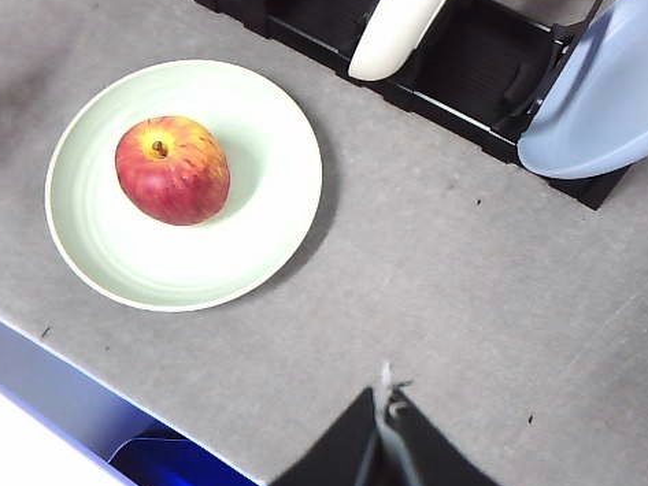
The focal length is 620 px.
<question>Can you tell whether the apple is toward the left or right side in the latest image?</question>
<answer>Left.</answer>
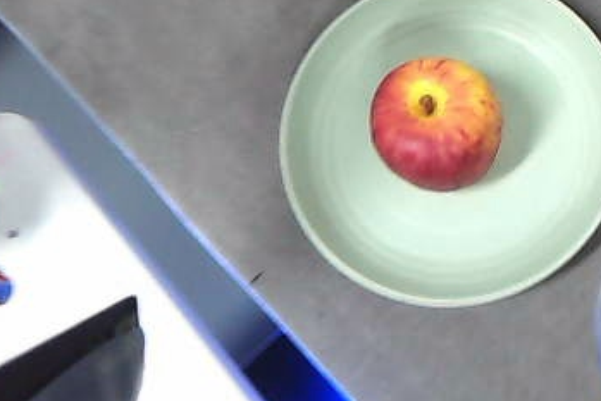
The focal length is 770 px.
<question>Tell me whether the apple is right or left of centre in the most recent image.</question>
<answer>Right.</answer>
